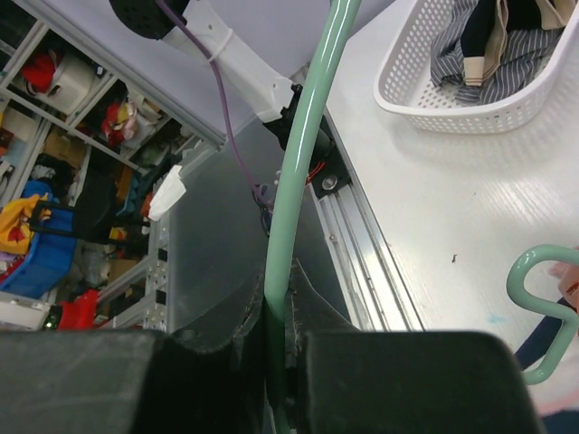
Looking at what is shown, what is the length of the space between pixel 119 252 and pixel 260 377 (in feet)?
7.63

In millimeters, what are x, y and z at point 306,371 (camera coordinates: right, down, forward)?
(1, 14, 33)

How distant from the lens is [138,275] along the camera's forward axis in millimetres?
903

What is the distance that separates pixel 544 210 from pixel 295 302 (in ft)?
1.40

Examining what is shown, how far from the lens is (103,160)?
2434 millimetres

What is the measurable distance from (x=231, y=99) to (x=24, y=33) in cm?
193.7

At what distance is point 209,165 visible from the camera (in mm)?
929

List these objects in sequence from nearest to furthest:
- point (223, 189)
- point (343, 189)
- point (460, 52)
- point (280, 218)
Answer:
point (280, 218)
point (460, 52)
point (343, 189)
point (223, 189)

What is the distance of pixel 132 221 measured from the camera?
84.94 inches

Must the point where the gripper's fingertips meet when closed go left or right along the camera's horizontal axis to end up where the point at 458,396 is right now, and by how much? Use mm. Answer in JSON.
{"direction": "right", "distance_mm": 20}

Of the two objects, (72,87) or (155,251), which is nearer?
(155,251)

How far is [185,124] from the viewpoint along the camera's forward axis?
2.779ft

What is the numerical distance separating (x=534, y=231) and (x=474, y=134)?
0.17 metres

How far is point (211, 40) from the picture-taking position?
0.45 m

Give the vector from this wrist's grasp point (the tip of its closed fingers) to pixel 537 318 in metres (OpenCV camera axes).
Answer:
(0.262, 0.084, 0.220)

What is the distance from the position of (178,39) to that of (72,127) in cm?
211.5

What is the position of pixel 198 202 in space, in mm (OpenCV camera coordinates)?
(-230, -44, 889)

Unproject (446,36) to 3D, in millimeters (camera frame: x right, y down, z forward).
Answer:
(233, -275, 532)

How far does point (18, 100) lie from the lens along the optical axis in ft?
6.62

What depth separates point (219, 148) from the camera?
0.93m

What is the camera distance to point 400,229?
0.51 metres

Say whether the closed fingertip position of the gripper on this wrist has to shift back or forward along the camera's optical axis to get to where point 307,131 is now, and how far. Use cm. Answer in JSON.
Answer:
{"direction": "back", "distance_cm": 5.5}

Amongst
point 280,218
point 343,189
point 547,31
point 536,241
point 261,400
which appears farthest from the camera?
point 343,189

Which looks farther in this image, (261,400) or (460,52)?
(460,52)

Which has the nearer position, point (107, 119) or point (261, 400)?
point (261, 400)

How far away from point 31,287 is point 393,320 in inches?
70.16

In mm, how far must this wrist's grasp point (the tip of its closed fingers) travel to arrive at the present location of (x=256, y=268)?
522
